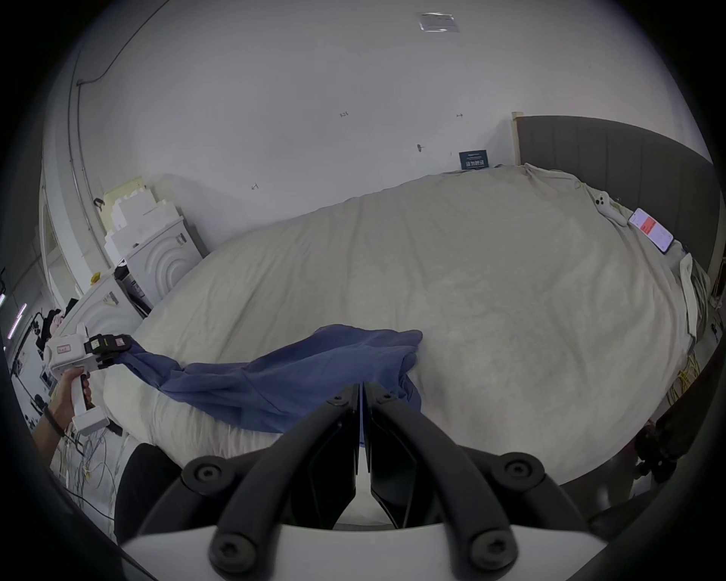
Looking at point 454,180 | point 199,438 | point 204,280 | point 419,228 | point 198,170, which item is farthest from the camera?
point 198,170

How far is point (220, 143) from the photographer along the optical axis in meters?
0.921

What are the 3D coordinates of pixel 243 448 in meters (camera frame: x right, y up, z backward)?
(-0.155, -0.204, -0.201)

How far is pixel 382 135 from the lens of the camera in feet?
3.094

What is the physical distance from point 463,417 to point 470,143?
130.4cm

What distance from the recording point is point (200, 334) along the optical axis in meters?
0.428

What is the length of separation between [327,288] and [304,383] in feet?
0.713

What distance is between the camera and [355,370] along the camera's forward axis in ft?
0.740

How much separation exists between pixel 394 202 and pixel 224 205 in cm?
115.5

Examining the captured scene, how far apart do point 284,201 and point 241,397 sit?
119.6 centimetres

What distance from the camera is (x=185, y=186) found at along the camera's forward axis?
106.4 centimetres

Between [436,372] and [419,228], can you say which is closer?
[436,372]

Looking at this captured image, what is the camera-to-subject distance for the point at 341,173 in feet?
3.523

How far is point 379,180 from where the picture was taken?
3.579 ft

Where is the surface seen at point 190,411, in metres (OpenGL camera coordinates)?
(-0.303, -0.211, -0.256)

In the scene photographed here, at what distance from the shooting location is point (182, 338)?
1.460ft

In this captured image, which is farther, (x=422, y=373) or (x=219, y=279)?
(x=219, y=279)

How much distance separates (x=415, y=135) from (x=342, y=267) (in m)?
0.960

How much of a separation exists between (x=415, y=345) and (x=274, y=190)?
4.104 ft

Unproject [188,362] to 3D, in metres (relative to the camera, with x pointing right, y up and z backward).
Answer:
(-0.388, -0.160, -0.358)

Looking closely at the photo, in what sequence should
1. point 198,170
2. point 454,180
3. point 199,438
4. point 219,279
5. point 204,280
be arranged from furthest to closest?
point 198,170 > point 454,180 > point 204,280 > point 219,279 > point 199,438

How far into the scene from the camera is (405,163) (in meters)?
1.029

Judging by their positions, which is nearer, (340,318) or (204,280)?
(340,318)
